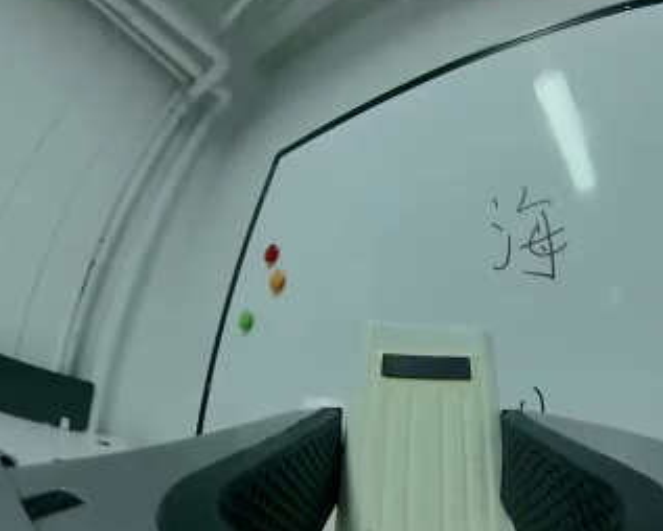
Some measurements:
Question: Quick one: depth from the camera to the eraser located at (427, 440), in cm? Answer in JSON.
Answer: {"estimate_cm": 8}

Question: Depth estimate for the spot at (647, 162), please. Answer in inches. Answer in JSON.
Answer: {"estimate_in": 6}

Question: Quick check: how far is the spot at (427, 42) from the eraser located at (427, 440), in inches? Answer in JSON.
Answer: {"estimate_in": 55}

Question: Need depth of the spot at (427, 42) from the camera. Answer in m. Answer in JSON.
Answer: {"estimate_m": 1.06}

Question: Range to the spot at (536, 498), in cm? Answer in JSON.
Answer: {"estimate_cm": 6}

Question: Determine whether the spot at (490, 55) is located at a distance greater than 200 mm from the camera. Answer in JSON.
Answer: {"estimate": true}

